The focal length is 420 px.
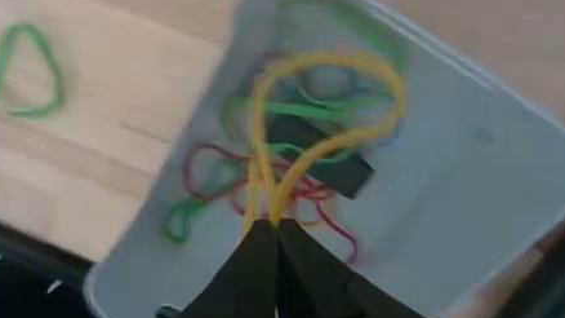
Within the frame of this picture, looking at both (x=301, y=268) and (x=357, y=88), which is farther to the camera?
(x=357, y=88)

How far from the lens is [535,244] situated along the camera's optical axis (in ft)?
0.83

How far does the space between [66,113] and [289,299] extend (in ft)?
0.76

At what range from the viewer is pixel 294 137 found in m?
0.23

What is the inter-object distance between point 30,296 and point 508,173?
34.8cm

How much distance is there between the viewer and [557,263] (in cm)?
24.4

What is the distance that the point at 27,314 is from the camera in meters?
0.31

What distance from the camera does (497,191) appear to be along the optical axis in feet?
0.61

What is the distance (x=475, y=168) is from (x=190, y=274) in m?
0.18

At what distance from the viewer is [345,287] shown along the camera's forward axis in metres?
0.07

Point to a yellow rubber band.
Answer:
(324, 113)

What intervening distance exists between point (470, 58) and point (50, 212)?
0.29m

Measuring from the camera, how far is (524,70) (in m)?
0.22

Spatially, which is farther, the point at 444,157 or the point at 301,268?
the point at 444,157

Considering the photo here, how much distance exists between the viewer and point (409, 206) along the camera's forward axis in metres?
0.25

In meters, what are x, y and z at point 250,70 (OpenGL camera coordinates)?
(-0.018, 0.048, -0.226)

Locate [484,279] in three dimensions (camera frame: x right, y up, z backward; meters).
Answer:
(0.078, -0.047, -0.173)

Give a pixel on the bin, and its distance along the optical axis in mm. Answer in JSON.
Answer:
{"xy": [492, 210], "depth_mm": 186}
